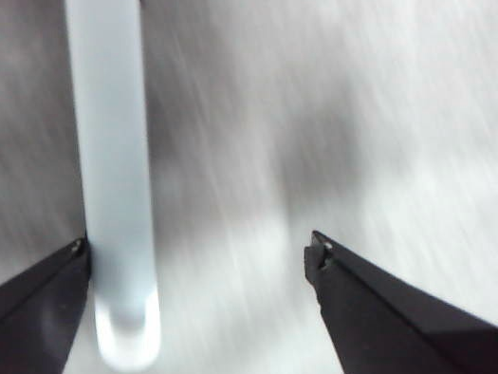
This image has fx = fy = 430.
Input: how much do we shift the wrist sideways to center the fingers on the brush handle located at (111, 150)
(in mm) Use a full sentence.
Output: Measured sideways from the fingers, the position of the brush handle located at (111, 150) is 24 millimeters left.
